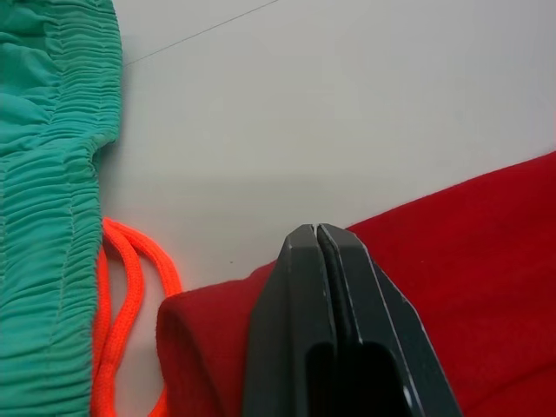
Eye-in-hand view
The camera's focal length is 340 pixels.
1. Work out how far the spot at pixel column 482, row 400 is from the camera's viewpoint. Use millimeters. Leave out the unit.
74
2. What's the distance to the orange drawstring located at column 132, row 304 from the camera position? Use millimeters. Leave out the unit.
99
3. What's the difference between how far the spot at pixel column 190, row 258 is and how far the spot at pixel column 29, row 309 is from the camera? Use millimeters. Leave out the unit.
27
